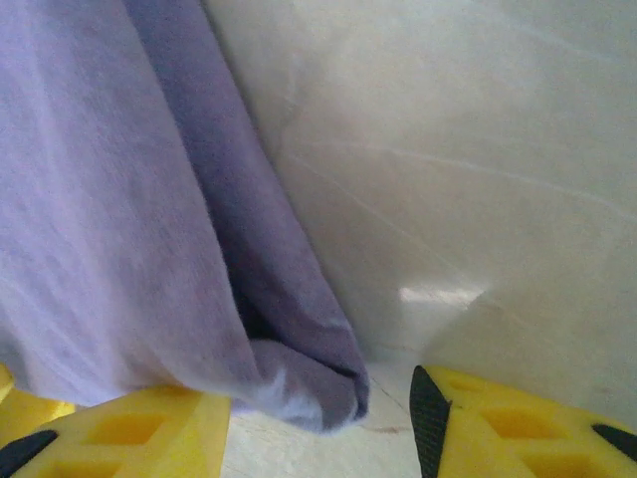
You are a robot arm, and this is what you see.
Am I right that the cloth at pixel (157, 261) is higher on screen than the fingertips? Yes.
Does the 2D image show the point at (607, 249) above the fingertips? Yes.
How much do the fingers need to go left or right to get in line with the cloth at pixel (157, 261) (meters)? Looks like 0.03m to the left.
